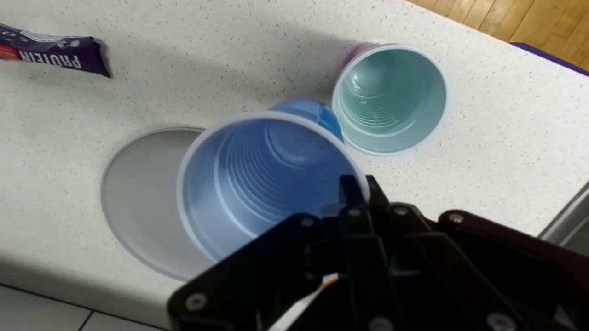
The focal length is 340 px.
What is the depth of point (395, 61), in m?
0.351
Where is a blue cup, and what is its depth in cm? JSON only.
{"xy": [264, 163], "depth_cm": 24.4}
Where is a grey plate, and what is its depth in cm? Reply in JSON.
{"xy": [140, 207], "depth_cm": 48.4}
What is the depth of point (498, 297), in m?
0.077
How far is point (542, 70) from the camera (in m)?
0.368
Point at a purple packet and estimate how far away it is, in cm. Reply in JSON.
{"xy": [70, 52], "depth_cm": 36.8}
